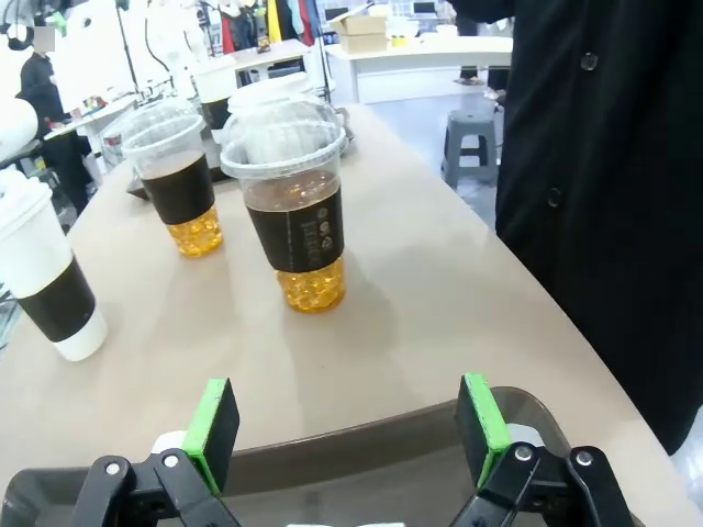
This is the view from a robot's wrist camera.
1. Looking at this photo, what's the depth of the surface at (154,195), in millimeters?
Its depth is about 377 millimeters.
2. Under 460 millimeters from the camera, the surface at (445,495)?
yes
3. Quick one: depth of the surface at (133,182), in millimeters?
Around 596 millimeters.
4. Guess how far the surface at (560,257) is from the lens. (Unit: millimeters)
I'd estimate 339 millimeters.
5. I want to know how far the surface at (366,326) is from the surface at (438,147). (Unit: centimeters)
278.2 centimeters or so.
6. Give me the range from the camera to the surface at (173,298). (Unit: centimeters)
Close to 38.3 centimeters.
